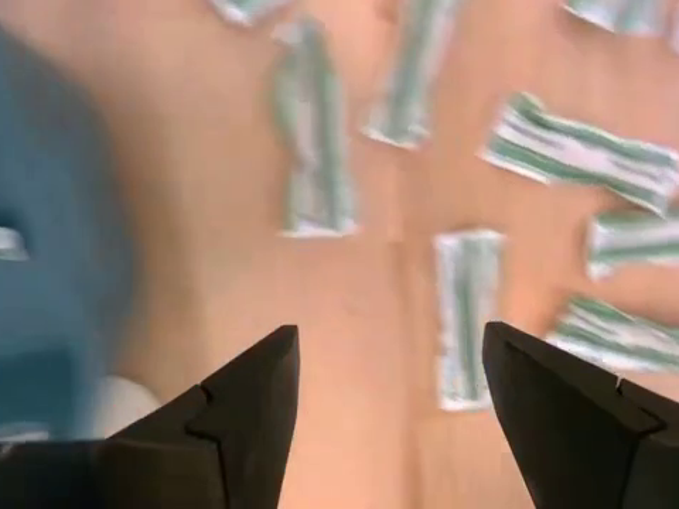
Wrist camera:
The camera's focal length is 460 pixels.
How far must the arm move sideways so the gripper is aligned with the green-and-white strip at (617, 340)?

right 122mm

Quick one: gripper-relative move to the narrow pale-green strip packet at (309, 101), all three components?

left 25mm; up 52mm; forward 96mm

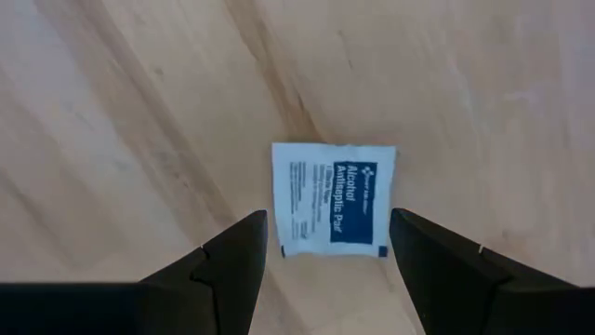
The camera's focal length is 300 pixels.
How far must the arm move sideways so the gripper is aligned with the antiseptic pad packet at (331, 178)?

right 2mm

